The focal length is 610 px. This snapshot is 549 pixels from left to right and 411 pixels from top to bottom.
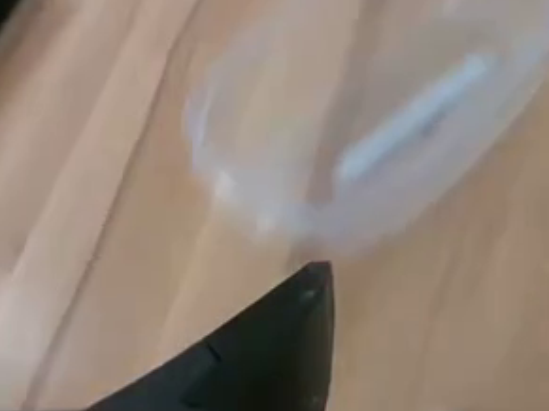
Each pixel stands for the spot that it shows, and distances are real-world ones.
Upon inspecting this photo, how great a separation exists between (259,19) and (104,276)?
0.145 metres

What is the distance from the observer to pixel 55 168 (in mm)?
321

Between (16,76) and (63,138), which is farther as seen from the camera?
(16,76)

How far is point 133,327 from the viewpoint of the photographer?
10.23 inches

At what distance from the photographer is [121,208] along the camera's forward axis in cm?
29.2

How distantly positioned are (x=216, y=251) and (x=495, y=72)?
13.8 cm

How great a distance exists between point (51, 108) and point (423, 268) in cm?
22.2

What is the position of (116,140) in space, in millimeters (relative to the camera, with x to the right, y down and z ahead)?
(-75, -32, 315)

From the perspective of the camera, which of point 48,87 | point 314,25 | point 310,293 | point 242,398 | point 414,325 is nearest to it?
point 242,398

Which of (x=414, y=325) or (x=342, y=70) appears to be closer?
(x=414, y=325)

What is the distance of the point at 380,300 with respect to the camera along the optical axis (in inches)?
8.72

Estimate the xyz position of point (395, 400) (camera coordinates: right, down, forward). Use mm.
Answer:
(41, 66, 203)

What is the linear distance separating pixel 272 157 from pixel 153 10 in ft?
0.449

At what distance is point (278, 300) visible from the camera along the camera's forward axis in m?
0.091

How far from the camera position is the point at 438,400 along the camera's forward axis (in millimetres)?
197

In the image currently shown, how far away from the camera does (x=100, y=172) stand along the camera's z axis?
308mm

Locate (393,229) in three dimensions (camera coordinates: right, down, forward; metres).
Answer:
(0.046, 0.009, 0.231)

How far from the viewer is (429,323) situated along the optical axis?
0.690 ft

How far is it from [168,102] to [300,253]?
116mm

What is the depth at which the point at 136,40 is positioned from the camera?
0.345 meters

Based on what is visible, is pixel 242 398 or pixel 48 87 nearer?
pixel 242 398

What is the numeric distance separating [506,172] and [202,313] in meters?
0.130

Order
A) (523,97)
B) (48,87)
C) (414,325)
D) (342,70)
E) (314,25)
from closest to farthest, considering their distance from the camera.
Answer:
(414,325) → (523,97) → (342,70) → (314,25) → (48,87)
